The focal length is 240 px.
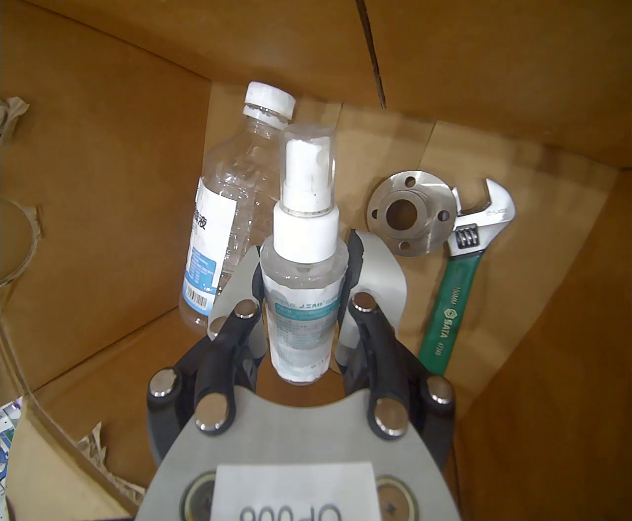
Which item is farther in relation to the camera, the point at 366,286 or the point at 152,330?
the point at 152,330

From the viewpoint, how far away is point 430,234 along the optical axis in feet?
0.52

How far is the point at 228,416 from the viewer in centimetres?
5.5

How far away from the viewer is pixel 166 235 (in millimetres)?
209

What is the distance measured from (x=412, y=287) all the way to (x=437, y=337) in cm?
4.0

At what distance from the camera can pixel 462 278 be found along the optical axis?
15.7 centimetres

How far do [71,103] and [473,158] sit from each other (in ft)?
0.76

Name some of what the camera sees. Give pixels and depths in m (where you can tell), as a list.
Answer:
- green-handled wrench [456,286]: 0.159 m
- small spray bottle [302,277]: 0.095 m
- round metal flange [409,213]: 0.163 m
- clear plastic bottle [222,217]

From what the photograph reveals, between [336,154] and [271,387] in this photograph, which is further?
[271,387]

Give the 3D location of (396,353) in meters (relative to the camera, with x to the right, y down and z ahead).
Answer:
(0.026, 0.030, 0.071)

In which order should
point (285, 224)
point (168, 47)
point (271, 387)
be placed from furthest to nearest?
point (271, 387)
point (168, 47)
point (285, 224)

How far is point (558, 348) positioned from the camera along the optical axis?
12.9 cm

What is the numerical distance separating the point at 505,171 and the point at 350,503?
17.7 cm

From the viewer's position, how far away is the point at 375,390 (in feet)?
0.20

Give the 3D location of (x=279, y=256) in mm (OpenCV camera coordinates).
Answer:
(-12, 1, 100)

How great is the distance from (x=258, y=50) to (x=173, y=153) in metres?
0.12

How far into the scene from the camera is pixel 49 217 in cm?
12.6

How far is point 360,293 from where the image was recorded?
0.295 ft
